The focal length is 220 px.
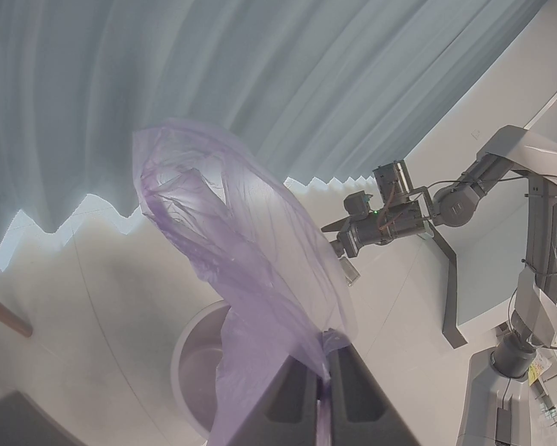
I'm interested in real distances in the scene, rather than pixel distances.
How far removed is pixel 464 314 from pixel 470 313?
4.4 centimetres

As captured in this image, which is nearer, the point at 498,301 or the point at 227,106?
the point at 227,106

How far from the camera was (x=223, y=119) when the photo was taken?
0.52 metres

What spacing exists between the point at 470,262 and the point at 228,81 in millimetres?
1983

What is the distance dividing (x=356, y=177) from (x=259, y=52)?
4.152 feet

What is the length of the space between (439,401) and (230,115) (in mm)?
1301

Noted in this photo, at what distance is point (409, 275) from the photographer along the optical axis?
45.73 inches

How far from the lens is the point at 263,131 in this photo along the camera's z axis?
675 mm

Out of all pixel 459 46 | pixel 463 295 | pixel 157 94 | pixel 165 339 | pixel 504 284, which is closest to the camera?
pixel 157 94

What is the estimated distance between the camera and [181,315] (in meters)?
0.51

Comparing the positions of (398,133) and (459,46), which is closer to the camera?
(459,46)

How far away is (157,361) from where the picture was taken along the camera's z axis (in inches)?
16.38

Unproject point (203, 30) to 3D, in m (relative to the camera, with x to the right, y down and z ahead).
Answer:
(-0.168, -0.384, 0.357)

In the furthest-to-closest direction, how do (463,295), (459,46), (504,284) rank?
(463,295) > (504,284) > (459,46)

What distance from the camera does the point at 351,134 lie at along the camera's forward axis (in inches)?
38.88

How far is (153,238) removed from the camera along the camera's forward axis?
0.60 metres

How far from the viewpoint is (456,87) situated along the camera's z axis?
3.887 ft

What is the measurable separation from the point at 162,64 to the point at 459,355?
1.70 metres

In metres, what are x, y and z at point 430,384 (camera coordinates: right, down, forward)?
(0.622, 0.710, 0.677)

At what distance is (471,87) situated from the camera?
4.261 feet

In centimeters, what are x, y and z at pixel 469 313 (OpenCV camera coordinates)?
(102.7, 51.3, 88.3)

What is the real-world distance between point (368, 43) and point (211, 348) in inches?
38.16

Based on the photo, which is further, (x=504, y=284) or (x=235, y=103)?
(x=504, y=284)
